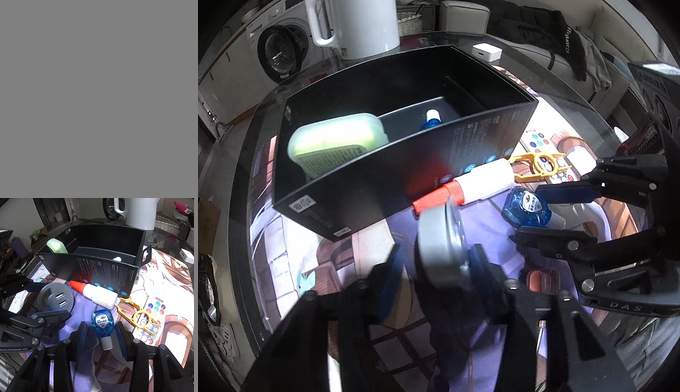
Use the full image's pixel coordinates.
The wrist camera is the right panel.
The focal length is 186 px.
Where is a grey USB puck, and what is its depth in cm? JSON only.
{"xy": [441, 241], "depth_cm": 10.5}
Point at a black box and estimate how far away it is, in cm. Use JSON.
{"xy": [390, 168], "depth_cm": 9.3}
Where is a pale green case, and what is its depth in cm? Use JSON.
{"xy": [337, 145], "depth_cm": 7.1}
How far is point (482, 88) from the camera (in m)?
0.14
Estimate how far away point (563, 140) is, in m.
0.19
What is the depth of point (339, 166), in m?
0.07
